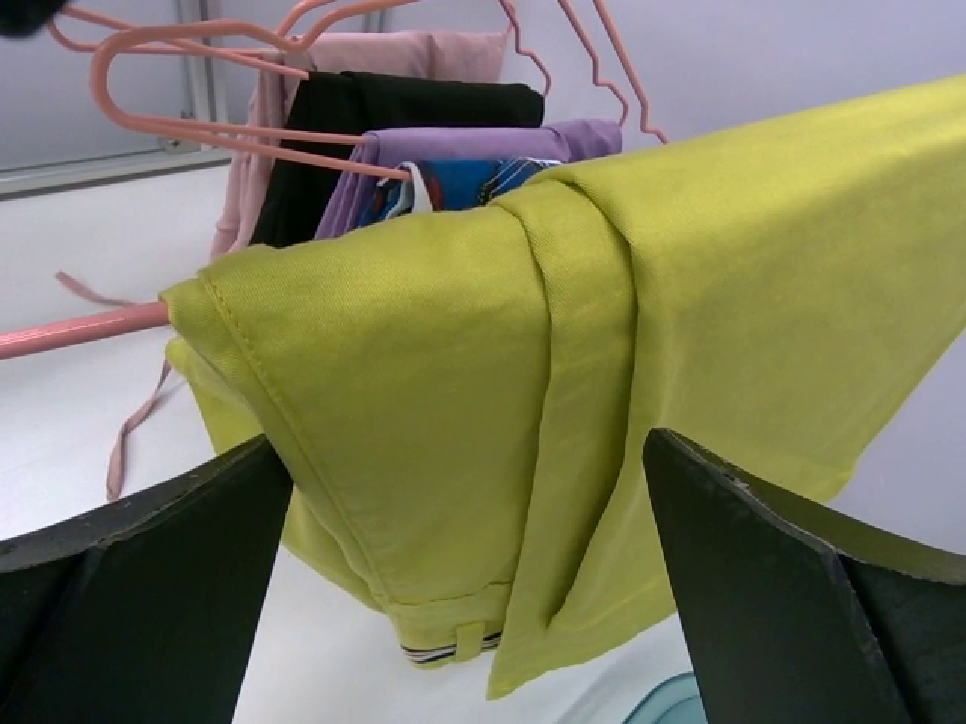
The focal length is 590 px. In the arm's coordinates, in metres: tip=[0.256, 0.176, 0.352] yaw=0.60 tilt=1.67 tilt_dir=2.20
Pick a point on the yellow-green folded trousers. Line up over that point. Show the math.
Yellow-green folded trousers: at (604, 334)
Where the gripper would land: (468, 447)
Gap right in the image ≈ 0.025 m
Gap up in the image ≈ 0.015 m
Image right, in the arm's axes = (cos(yaw), sin(yaw)) = (cos(0.60), sin(0.60)) = (0.825, 0.565)
Image up, in the arm's axes = (-sin(yaw), cos(yaw)) = (-0.565, 0.825)
Move = gap right · image right + gap up · image up = 0.025 · (0.825, 0.565) + 0.015 · (-0.565, 0.825) = (0.012, 0.026) m
Goal = tip + move = (0.256, 0.176) + (0.012, 0.026) = (0.268, 0.202) m
Distance to move = √(0.012² + 0.026²) = 0.029 m
Already lined up (within 0.02 m)? 0.029 ≥ 0.02, so no
